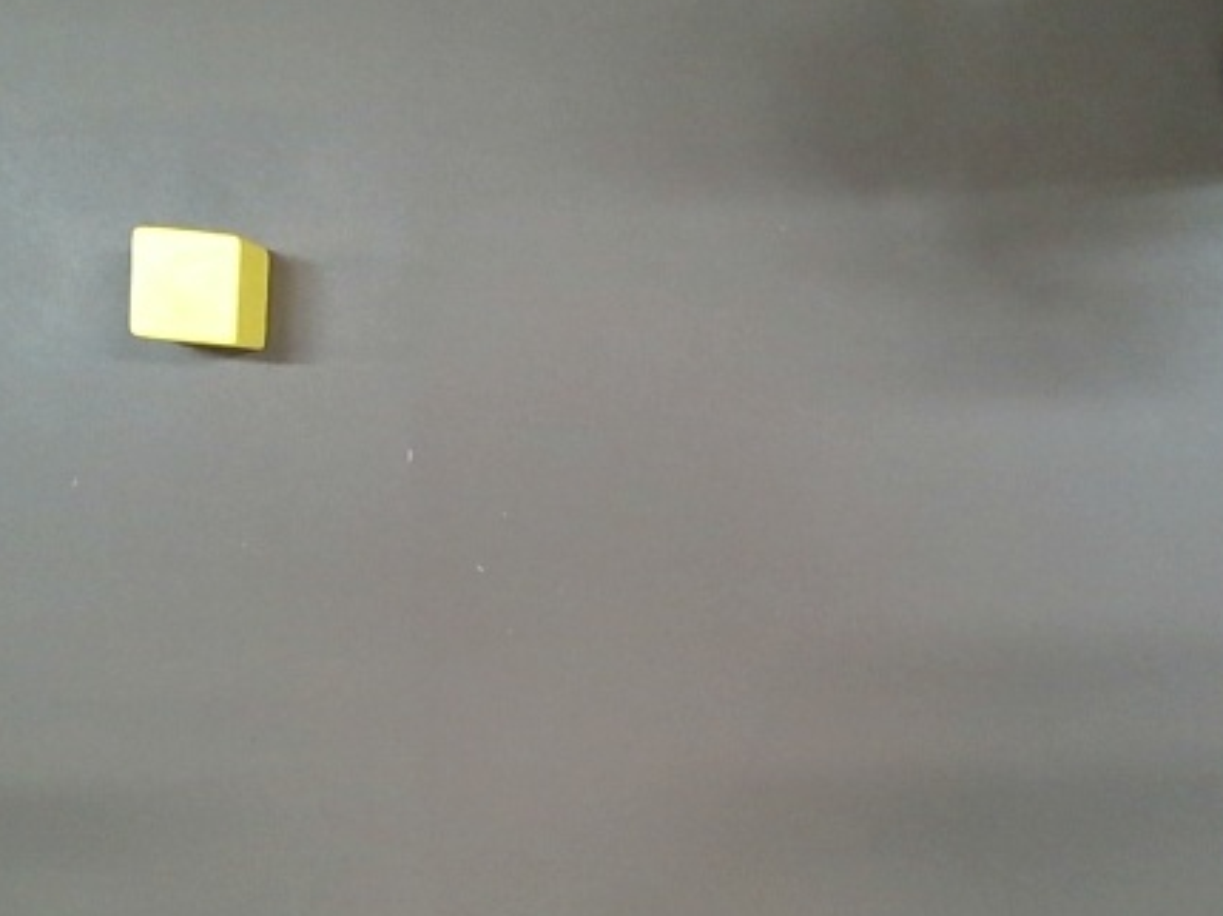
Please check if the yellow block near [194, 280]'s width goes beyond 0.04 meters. Yes.
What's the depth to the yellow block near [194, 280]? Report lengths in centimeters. 49.6 centimeters.
